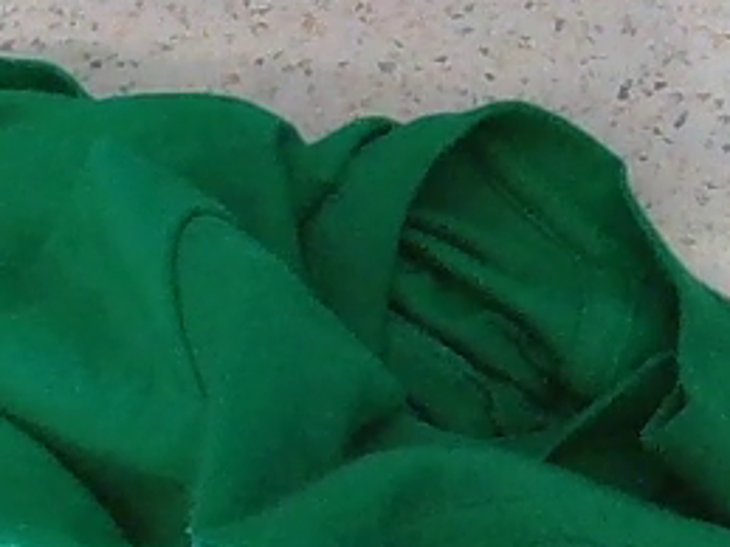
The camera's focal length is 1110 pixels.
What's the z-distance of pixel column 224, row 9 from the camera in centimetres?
31.2
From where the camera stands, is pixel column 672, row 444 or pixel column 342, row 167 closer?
pixel column 672, row 444
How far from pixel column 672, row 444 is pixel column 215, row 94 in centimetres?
13.8
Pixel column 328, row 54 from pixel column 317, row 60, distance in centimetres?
0.3
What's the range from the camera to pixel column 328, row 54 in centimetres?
30.4
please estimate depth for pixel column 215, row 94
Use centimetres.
27.9
